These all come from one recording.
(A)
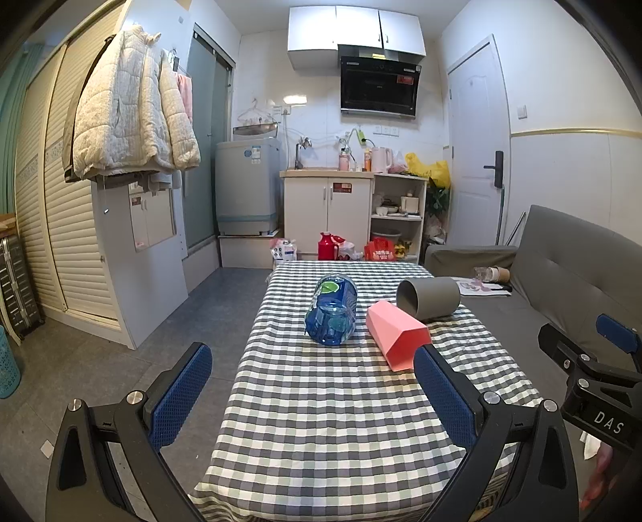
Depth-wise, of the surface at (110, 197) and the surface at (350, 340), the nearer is the surface at (350, 340).
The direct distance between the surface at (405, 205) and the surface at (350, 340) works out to 193.9cm.
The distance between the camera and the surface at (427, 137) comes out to 192.9cm.
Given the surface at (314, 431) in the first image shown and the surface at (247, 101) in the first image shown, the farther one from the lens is the surface at (247, 101) in the first image shown.
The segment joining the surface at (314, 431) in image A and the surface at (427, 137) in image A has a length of 253.0cm.
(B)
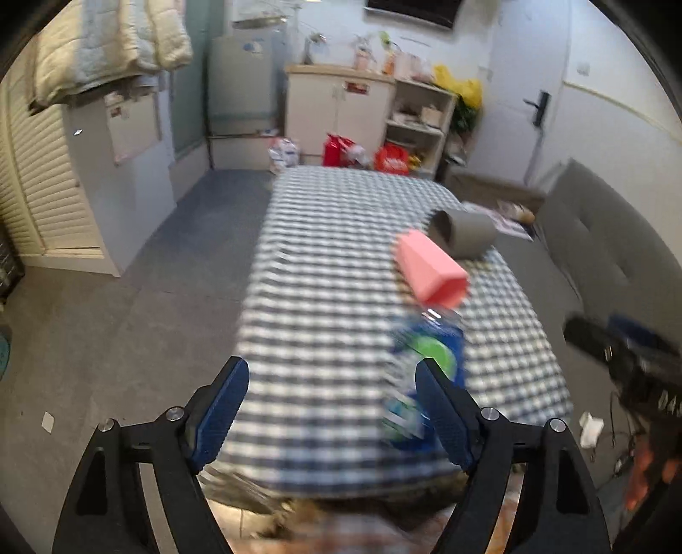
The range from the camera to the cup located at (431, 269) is 25.2cm.
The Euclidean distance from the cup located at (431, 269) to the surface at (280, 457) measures 22.1cm.
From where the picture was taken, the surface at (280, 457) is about 16.8cm away.
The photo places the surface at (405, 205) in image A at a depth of 198.3cm.
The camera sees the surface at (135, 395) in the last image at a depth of 59.4cm.
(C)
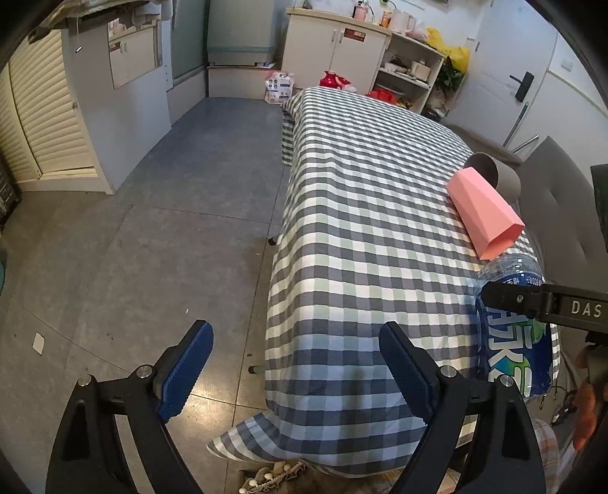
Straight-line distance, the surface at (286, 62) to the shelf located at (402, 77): 90.5cm.
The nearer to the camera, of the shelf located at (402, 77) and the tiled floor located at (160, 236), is the tiled floor.
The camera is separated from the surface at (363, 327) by 14.1cm.
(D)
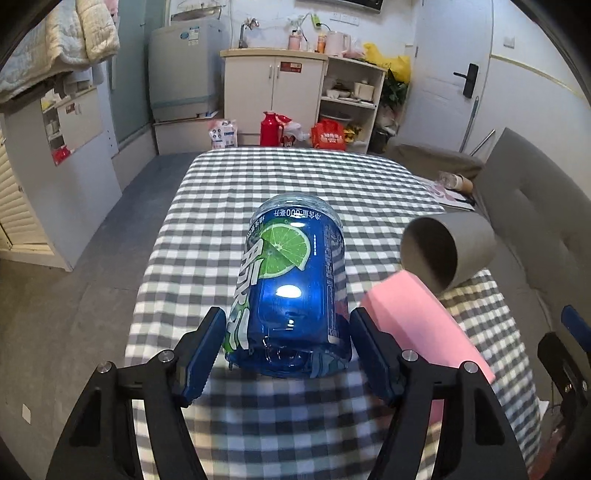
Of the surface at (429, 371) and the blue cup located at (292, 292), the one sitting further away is the blue cup located at (292, 292).
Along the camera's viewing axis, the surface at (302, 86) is 129.4cm out.
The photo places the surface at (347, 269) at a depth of 19.6cm.
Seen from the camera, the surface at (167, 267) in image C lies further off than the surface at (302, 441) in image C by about 56.6cm.
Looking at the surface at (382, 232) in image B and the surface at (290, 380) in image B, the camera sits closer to the surface at (290, 380) in image B.
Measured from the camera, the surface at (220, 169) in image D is 30.2cm away.
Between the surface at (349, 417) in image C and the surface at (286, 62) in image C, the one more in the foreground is the surface at (349, 417) in image C.
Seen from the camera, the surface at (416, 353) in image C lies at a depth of 7.9cm.
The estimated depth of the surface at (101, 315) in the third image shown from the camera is 53.9cm.
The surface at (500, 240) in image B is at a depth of 82.7cm.
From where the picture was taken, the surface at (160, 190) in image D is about 114.7cm away.
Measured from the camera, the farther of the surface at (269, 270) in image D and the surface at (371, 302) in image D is the surface at (371, 302) in image D.
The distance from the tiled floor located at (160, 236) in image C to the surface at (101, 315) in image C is 34.9cm.
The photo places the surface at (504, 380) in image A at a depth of 22.7cm.
